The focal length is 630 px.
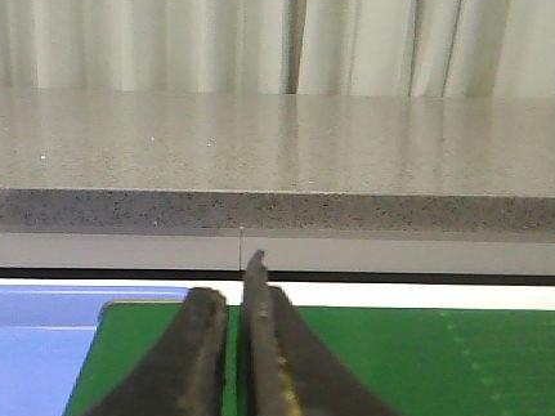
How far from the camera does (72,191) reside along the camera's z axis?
601 millimetres

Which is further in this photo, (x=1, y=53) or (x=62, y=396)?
(x=1, y=53)

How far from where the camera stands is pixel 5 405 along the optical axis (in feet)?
1.430

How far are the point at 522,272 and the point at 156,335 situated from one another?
1.354 ft

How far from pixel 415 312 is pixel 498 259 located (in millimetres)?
240

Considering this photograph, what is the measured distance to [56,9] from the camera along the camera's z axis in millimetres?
1109

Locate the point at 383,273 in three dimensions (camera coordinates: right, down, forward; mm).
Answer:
(107, 67, 657)

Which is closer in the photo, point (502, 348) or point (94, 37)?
point (502, 348)

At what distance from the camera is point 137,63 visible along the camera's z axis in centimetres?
114.0

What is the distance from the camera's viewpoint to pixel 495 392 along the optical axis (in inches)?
14.51

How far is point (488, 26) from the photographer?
3.928 feet

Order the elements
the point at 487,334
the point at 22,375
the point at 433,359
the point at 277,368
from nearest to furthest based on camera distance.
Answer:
the point at 277,368 → the point at 433,359 → the point at 487,334 → the point at 22,375

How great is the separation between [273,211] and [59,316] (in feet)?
0.723

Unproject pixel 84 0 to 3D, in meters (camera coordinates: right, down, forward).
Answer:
(-0.347, -0.373, 1.106)

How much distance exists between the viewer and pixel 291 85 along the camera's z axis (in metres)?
1.204

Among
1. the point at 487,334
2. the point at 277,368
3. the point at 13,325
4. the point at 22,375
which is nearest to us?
the point at 277,368

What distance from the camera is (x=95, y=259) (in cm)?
63.4

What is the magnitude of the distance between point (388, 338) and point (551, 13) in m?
0.985

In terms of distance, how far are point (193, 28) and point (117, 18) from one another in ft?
0.459

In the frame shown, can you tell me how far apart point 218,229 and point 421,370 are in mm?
291

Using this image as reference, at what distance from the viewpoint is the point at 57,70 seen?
3.777 feet

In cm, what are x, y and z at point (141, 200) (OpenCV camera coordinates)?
(-13.3, -0.7, 60.8)
